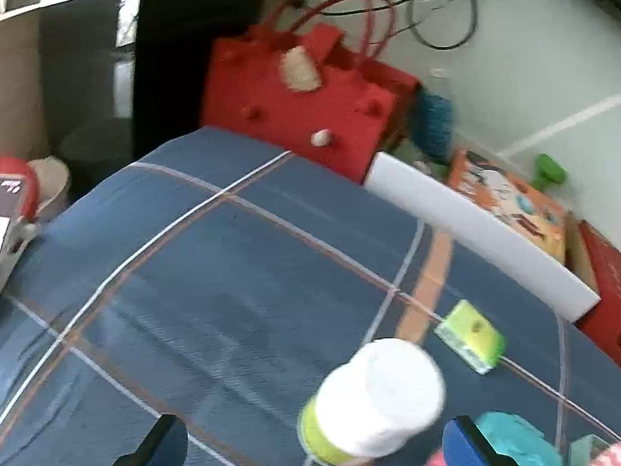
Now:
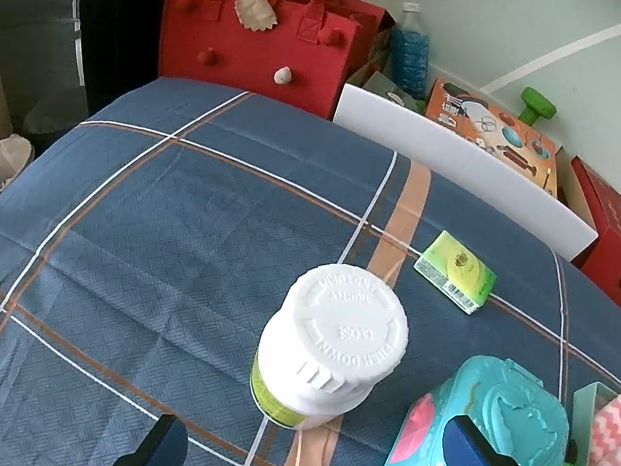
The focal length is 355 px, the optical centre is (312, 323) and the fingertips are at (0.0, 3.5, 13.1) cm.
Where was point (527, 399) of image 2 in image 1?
[529, 447]
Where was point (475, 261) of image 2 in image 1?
[489, 327]
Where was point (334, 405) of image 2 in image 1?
[378, 448]
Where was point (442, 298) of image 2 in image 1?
[458, 360]
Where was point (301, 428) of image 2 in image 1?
out of view
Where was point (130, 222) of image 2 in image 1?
[187, 272]
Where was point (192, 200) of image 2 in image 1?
[243, 258]
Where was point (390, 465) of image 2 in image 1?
out of view
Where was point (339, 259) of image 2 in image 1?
[374, 322]
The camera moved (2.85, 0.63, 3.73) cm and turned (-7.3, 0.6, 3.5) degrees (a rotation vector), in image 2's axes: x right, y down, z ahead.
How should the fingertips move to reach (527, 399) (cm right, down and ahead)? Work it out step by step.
Match in image 1: (529, 447)
Lens distortion: too large to triangulate
Depth by eye ≈ 15.1 cm
Right of the camera ≈ 10.7 cm
Down from the camera ≈ 3.8 cm
From the fingertips = (right, down, depth) - fingertips = (10.7, 3.8, 15.1) - (0.0, 3.5, 13.1) = (10.7, 0.3, 2.0) cm
Would the fingertips close on that exact spot? no
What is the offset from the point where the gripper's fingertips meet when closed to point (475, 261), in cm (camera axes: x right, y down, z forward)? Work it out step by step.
Match in image 1: (489, 327)
Lens distortion: too large to triangulate
Depth by eye ≈ 27.9 cm
Right of the camera ≈ 14.0 cm
Down from the camera ≈ -5.4 cm
From the fingertips = (right, down, depth) - fingertips = (14.0, -5.4, 27.9) - (0.0, 3.5, 13.1) = (14.0, -8.9, 14.8) cm
Would the fingertips close on that exact spot? no
